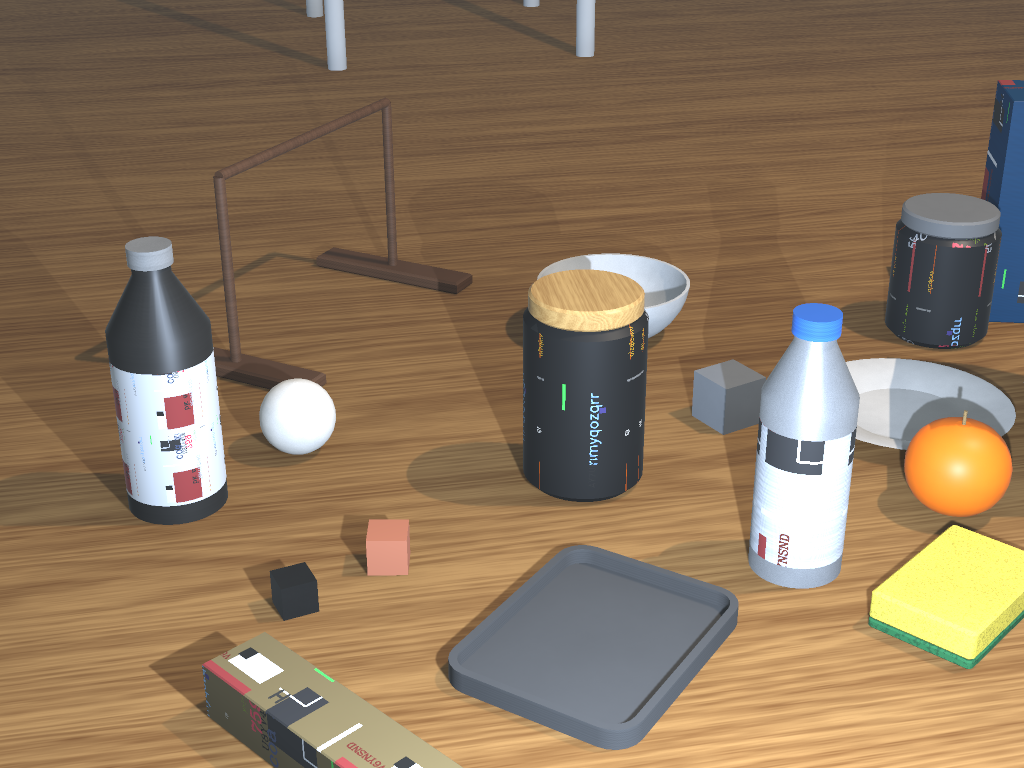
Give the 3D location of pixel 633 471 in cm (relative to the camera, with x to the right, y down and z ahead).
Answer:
(8.7, 6.2, 104.7)

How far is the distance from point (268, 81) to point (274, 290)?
0.803 m

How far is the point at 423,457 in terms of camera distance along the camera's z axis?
110.5 cm

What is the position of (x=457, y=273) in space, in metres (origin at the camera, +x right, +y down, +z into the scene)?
(-0.052, -0.106, 1.409)

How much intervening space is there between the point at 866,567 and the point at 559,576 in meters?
0.203

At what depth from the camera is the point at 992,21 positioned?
8.060 ft

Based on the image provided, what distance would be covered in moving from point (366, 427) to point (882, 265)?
1.937ft

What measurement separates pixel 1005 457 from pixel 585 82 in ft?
4.035

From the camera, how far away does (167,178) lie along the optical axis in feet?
5.626

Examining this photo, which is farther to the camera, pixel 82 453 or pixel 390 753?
pixel 82 453

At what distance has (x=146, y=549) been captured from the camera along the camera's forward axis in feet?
3.252

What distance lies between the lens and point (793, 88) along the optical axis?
207.0 cm

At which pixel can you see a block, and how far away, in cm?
[727,396], 112.2 cm

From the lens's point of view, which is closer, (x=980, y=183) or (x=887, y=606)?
(x=887, y=606)

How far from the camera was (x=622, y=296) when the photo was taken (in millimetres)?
1003

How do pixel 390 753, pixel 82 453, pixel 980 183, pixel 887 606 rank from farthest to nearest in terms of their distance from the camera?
pixel 980 183, pixel 82 453, pixel 887 606, pixel 390 753

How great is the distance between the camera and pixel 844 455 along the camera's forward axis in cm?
91.1

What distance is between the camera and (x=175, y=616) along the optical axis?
3.021ft

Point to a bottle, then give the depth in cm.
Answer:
[165,392], 97.6 cm
